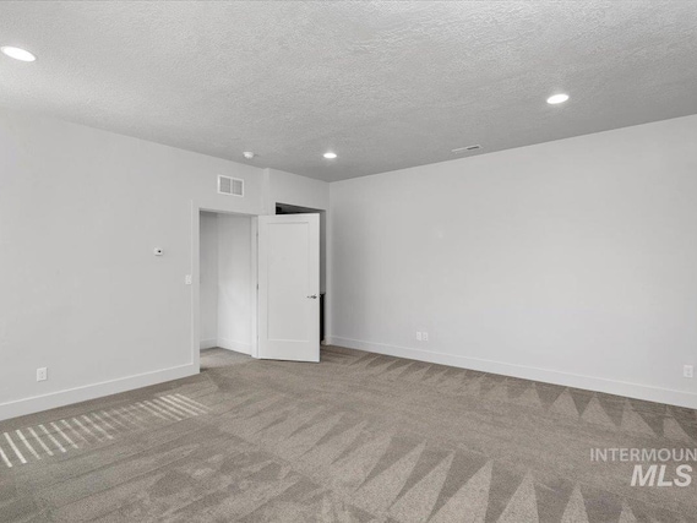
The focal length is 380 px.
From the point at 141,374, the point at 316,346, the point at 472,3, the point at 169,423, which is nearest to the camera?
the point at 472,3

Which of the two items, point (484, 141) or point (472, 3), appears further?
point (484, 141)

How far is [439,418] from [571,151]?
10.9ft

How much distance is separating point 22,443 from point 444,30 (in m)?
4.30

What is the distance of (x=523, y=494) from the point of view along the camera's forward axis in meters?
2.31

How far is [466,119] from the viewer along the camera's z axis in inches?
147

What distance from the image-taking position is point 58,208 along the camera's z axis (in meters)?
3.73

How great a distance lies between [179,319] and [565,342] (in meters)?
4.63

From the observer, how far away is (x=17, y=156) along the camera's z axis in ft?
11.4

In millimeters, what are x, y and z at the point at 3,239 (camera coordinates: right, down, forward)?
(-3128, -199, 3412)

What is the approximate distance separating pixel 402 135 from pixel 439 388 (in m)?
2.89

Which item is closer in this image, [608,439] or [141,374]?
[608,439]

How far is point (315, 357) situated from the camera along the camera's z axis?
5438mm

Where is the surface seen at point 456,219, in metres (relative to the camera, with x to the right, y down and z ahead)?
(1.50, -0.58, 5.23)

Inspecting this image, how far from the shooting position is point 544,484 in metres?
2.41

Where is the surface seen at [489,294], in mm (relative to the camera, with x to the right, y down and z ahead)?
(1850, 436, 4934)

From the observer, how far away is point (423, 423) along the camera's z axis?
3350mm

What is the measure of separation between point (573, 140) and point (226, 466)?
473 cm

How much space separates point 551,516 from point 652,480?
3.02 feet

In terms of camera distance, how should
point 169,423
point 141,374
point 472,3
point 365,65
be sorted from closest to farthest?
point 472,3
point 365,65
point 169,423
point 141,374

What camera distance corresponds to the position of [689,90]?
3107 mm

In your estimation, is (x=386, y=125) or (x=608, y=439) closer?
(x=608, y=439)

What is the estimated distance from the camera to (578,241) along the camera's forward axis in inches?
169
